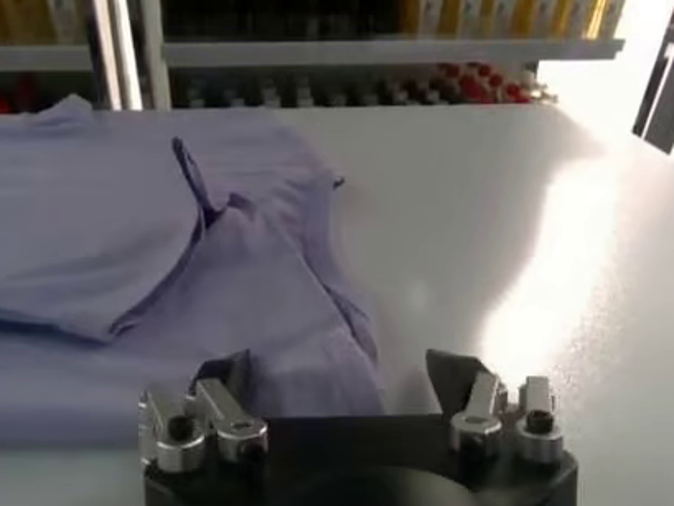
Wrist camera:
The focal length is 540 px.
In this image, the depth of the shirt at (292,320) is roughly 25 centimetres.
Comparing pixel (318,318) with pixel (239,48), the nearer to the camera is pixel (318,318).
The camera is separated from pixel (102,30) by 79 centimetres.
Of the two, pixel (40,76) and pixel (450,290), the one nearest the camera is pixel (450,290).
The straight-line distance between pixel (470,330) and pixel (450,290) is 3 centimetres.
Pixel (50,96) lies at roughly 109 centimetres from the camera.
Going straight from pixel (50,96) to the shirt at (292,320) covers 107 centimetres.
Pixel (470,330) appears at a camera distance of 25 centimetres.
